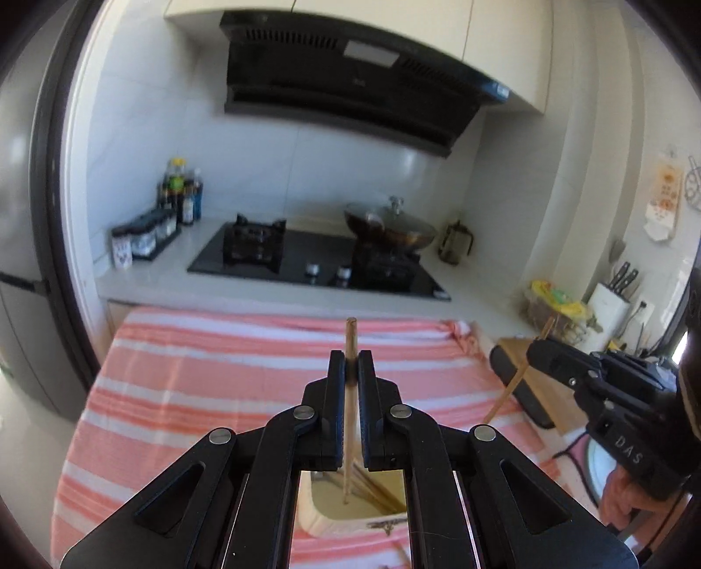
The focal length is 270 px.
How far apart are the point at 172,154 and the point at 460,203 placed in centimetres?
125.9

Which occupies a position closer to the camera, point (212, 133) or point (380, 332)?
point (380, 332)

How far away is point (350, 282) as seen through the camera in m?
0.75

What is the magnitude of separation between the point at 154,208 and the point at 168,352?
60.7cm

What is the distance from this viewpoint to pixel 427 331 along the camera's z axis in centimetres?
66.0

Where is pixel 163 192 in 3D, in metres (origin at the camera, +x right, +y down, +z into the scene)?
(-0.650, -0.341, 0.743)

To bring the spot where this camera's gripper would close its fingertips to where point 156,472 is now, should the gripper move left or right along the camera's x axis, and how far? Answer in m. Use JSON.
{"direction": "left", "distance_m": 0.261}

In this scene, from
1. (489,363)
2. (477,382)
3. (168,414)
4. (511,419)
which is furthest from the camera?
(489,363)

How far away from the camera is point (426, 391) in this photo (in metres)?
0.51

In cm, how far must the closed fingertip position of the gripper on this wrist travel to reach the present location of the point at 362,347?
46.8

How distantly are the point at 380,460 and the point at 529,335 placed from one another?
2.788 ft

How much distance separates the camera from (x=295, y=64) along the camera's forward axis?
62.1cm

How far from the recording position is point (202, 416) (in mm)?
345

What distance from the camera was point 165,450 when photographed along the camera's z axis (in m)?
0.27

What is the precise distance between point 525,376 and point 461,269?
671 mm

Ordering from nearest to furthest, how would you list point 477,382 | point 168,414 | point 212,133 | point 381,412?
point 381,412
point 168,414
point 477,382
point 212,133

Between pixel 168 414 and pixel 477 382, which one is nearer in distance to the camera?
pixel 168 414

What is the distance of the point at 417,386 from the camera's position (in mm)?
520

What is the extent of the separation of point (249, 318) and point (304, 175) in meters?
0.68

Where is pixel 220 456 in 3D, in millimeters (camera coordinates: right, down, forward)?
(-34, 44, 55)

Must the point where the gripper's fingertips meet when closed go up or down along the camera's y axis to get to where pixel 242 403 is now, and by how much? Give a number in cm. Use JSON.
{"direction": "down", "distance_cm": 15.1}

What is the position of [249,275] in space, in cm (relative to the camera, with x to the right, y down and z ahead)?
(-24.9, -3.5, 64.8)

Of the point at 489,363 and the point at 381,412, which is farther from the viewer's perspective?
the point at 489,363

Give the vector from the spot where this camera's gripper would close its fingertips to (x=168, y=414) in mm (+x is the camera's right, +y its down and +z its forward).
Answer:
(-282, 161, 193)

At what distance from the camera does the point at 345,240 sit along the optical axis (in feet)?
3.47

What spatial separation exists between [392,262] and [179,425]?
0.74 meters

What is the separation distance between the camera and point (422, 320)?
65.7 centimetres
